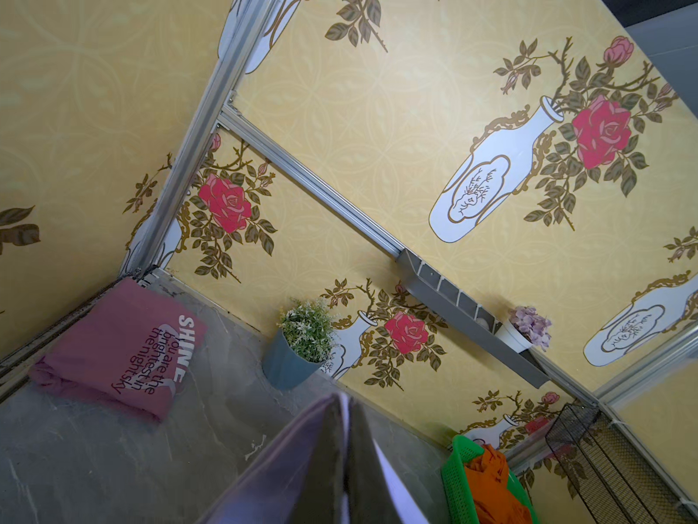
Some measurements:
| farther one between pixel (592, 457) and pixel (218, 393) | Pixel (592, 457). |
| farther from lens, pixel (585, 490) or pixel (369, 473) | Pixel (585, 490). |
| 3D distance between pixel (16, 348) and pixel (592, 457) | 1284 mm. |
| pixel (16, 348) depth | 466 mm. |
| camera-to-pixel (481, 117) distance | 592 mm. |
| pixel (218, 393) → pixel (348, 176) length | 505 mm. |
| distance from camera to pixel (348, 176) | 640 mm. |
